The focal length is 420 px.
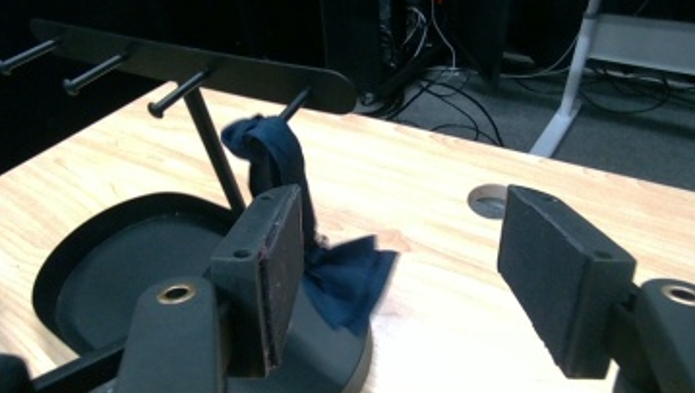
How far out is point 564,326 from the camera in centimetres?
7.5

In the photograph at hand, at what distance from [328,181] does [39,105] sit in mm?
917

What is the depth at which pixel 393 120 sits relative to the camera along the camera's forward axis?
1691 mm

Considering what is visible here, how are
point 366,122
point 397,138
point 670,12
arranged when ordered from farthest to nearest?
point 670,12, point 366,122, point 397,138

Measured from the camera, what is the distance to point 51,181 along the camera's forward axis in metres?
0.51

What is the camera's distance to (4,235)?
17.59 inches

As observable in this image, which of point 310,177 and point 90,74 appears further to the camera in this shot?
point 310,177

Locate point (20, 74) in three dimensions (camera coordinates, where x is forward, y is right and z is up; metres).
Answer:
(0.963, -0.721, 0.269)

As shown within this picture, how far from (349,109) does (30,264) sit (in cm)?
37.7

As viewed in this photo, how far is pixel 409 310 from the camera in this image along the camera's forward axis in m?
0.31

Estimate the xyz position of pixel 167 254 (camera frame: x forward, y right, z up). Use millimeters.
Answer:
(389, -163, -53)

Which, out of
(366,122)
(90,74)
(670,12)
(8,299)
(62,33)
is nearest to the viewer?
(90,74)

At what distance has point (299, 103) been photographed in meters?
0.20

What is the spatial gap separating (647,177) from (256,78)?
57.76 inches

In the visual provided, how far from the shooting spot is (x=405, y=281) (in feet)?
1.10

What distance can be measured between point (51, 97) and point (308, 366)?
106.1 centimetres

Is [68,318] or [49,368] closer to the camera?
[49,368]

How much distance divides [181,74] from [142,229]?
0.731 feet

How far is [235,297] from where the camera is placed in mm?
72

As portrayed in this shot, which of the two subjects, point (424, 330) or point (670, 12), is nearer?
point (424, 330)

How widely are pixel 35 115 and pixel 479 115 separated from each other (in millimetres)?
1415

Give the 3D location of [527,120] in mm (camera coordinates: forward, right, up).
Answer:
(1592, 695, 291)

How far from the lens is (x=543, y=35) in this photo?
1775mm
